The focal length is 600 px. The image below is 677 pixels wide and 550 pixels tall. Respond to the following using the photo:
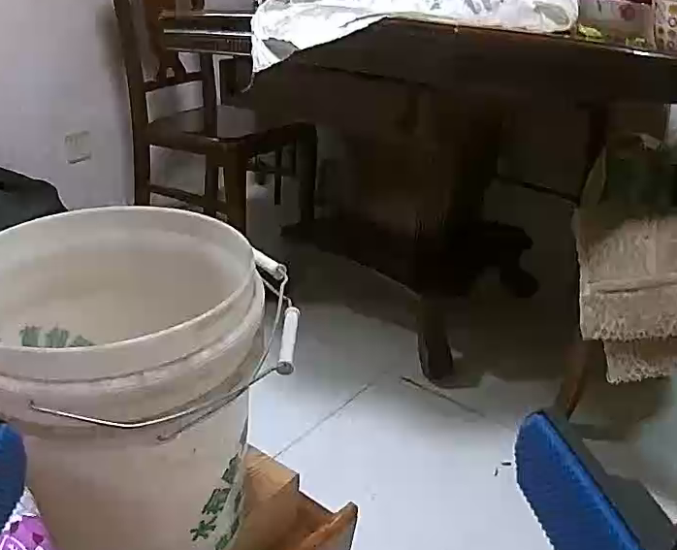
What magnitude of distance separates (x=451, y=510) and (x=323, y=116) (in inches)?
26.93

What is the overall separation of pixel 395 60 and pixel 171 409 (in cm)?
53.1

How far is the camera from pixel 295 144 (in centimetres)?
164.0

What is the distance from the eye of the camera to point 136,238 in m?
0.497

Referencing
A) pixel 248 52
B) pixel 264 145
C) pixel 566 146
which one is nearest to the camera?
pixel 248 52

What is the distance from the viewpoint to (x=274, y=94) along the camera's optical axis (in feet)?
3.368

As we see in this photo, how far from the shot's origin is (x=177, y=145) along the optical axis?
1462 mm

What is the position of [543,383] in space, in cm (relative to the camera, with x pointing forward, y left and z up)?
(120.9, -44.3, -23.2)

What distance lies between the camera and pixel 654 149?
1265 millimetres

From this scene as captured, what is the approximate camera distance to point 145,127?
151.6cm

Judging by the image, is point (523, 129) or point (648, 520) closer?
point (648, 520)

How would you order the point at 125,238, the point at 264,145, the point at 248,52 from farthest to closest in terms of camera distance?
the point at 264,145
the point at 248,52
the point at 125,238

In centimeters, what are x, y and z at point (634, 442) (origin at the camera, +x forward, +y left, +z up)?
(103.1, -58.7, -32.8)

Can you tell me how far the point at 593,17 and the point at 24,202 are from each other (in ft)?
4.276

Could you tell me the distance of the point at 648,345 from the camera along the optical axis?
79.2cm

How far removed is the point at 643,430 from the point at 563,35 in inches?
31.10

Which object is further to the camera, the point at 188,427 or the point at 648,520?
the point at 188,427

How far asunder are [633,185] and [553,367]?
1.496 feet

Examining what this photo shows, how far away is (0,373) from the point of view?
304mm

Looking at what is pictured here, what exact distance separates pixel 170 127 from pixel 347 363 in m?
0.799

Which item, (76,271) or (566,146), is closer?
(76,271)

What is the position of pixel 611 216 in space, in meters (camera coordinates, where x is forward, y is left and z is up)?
(0.920, -0.460, 0.093)

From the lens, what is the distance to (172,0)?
1.558 m
